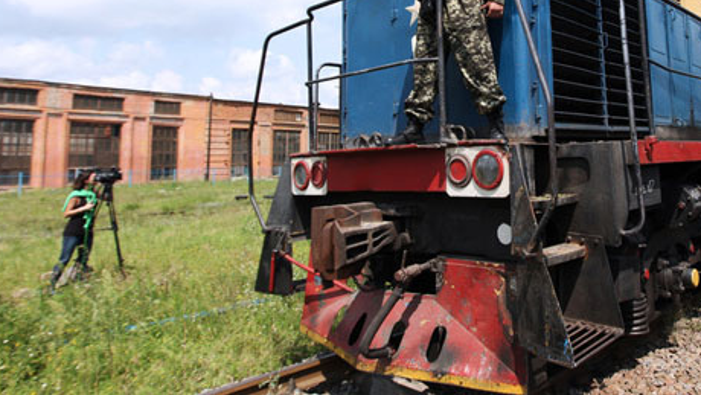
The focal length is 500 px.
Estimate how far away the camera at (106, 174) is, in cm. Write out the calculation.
Edge pixels: (94, 176), (122, 175)
Actual span ~ 37.8 cm
Span in pixels = sqrt((122 - 94)**2 + (176 - 175)**2) = 28 px
Depth = focal length * actual span / span in pixels = 500 * 37.8 / 28 = 675.0 cm
